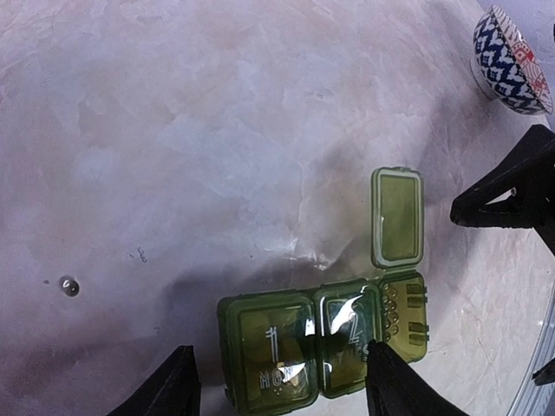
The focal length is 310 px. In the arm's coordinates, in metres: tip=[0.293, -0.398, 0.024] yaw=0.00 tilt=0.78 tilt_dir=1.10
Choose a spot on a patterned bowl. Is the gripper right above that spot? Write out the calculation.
Patterned bowl: pixel (507, 73)
Going straight down, the gripper lands at: (282, 359)
Offset right in the picture ≈ 0.193 m
Offset up in the picture ≈ 0.174 m
Picture right, in the arm's axes = (cos(yaw), sin(yaw)) = (cos(0.00), sin(0.00)) = (1.000, 0.000)
Picture up, in the arm's axes = (-sin(yaw), cos(yaw)) = (0.000, 1.000)
Move = offset right * picture right + offset up * picture up = 0.193 * (1.000, 0.000) + 0.174 * (0.000, 1.000) = (0.193, 0.174) m
Target = tip + move = (0.293, -0.398) + (0.193, 0.174) = (0.486, -0.224) m
Distance to move = sqrt(0.193^2 + 0.174^2) = 0.260 m
Lined up (within 0.02 m)? 0.260 >= 0.02, so no
